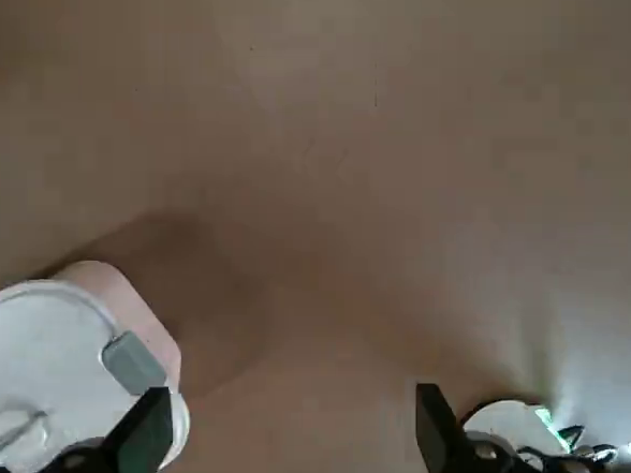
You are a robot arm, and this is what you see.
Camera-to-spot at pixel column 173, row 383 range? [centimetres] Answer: 45.5cm
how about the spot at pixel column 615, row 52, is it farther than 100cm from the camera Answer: no
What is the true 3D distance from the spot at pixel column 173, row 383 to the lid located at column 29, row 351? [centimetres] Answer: 14.3cm
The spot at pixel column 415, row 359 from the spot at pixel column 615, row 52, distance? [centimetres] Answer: 49.2cm
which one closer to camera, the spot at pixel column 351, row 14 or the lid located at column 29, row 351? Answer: the lid located at column 29, row 351
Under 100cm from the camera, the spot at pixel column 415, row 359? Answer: yes
